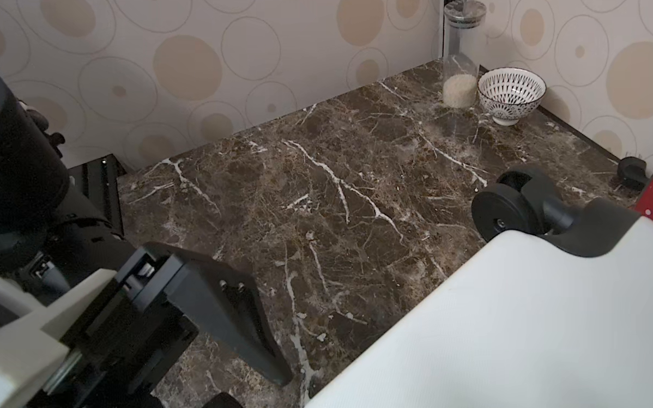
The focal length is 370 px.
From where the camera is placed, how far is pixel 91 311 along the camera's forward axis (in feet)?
0.71

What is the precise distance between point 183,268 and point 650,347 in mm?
246

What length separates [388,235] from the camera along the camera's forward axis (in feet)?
1.66

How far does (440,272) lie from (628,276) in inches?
10.94

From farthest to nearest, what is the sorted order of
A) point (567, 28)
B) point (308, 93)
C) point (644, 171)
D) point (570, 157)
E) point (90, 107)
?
1. point (308, 93)
2. point (90, 107)
3. point (567, 28)
4. point (570, 157)
5. point (644, 171)

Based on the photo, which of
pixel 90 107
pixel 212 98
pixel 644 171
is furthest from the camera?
pixel 212 98

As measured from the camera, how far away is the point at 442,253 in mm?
467

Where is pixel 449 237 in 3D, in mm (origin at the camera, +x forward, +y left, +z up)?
(481, -171, -43)

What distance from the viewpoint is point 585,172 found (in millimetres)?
507

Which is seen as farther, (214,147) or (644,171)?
(214,147)

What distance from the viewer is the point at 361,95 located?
76.1cm

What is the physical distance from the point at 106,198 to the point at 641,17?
2.776 feet

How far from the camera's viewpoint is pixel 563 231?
20.3cm

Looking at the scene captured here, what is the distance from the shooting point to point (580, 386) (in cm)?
15.1

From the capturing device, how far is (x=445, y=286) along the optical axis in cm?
19.8

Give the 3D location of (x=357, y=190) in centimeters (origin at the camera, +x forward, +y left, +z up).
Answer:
(57.8, -5.3, 1.8)

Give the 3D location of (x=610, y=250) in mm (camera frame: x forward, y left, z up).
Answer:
(184, -166, -25)

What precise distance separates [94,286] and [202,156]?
0.52m

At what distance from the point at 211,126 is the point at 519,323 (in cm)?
71.8

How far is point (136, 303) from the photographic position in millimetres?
215

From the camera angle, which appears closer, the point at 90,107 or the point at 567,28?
the point at 567,28

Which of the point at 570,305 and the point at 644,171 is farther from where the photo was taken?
the point at 644,171

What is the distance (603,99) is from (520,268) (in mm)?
534
